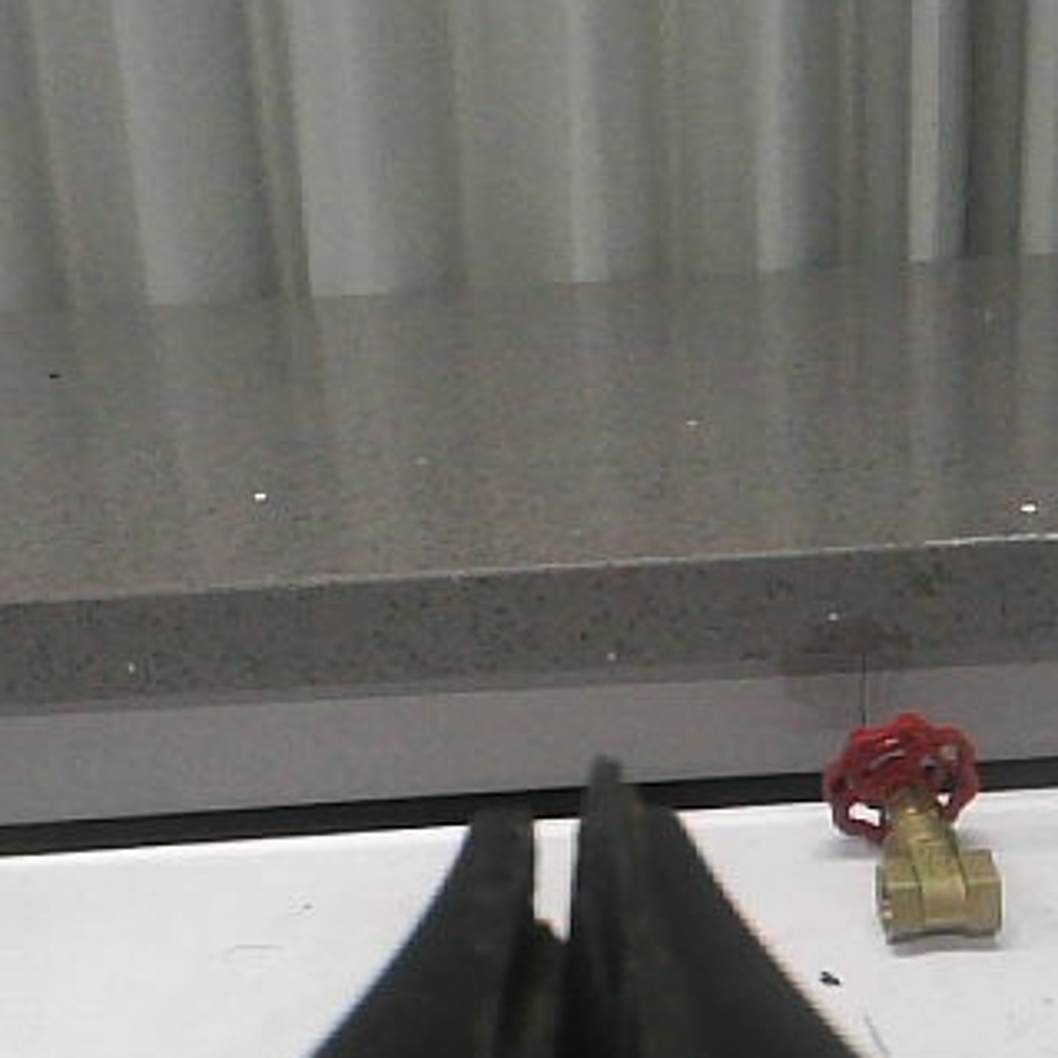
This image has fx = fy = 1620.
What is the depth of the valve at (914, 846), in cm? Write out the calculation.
Actual span ~ 7.0 cm
Edge pixels: (890, 724), (932, 932)
Span in pixels = sqrt((932 - 890)**2 + (932 - 724)**2) = 212 px
Distance from the camera = focal length * actual span / span in pixels = 1620 * 7.0 / 212 = 53.5 cm
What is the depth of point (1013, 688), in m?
0.585
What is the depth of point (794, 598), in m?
0.571
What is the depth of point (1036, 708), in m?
0.589
